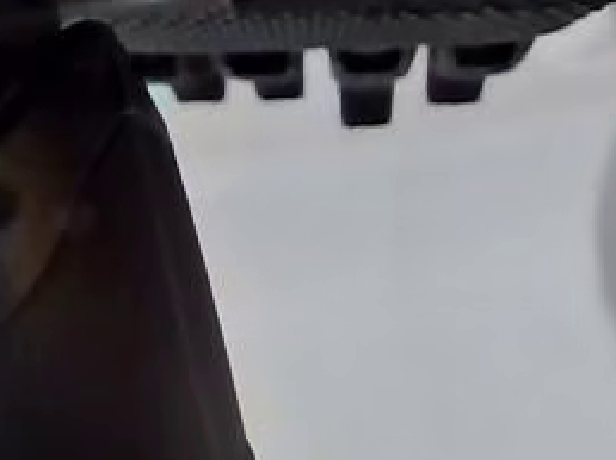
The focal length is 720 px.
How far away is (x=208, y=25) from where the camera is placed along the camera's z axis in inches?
3.14

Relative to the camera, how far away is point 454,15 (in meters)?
0.08

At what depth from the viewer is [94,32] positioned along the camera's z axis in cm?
6.8

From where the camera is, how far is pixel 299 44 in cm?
8.6

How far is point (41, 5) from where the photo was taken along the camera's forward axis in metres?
0.07

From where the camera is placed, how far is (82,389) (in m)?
0.04

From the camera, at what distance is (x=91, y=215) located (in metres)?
0.04

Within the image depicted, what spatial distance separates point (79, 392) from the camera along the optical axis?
0.04m

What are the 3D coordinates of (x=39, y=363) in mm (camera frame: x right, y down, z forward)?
(-15, 8, 41)

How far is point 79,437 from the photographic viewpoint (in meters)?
0.04

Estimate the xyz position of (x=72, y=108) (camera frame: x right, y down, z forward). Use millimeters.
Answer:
(-16, -8, 49)
